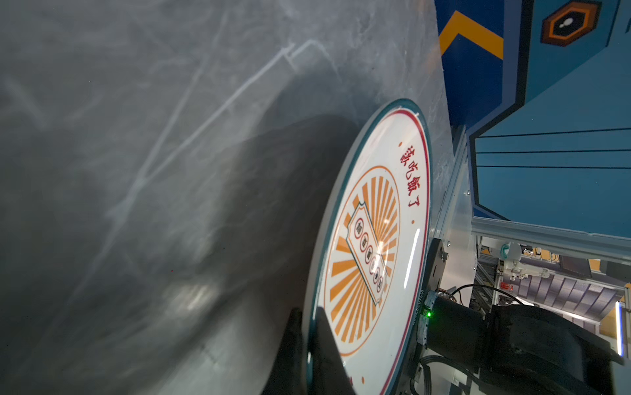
1. Which sits closer to the camera, the spot at (449, 232) or the spot at (427, 43), in this frame?
the spot at (427, 43)
2. What's the z-distance of the spot at (191, 365) from the camera? Round it. Don't use digits.
nine centimetres
3. Please tell me the depth of the spot at (173, 248) as seen from the camera. Round it. Don't use digits.
eight centimetres
4. Please tell me the depth of the spot at (352, 234) as seen from the camera. Round it. Don't use digits.
fourteen centimetres
5. i need the depth for the spot at (49, 362)
Round it. Don't use digits.
six centimetres
